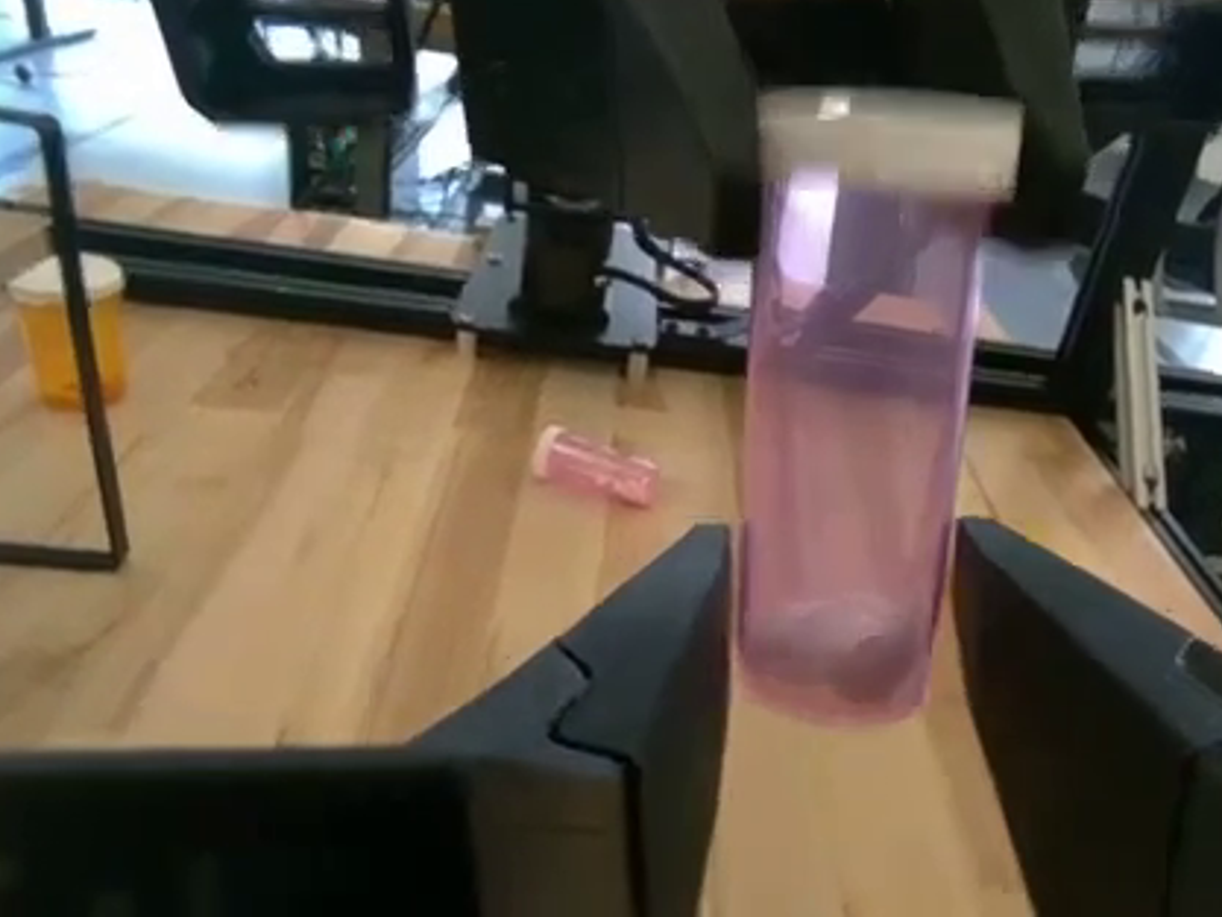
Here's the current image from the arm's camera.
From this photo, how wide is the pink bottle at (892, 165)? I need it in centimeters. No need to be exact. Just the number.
2
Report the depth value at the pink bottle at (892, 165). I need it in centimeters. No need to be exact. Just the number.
9
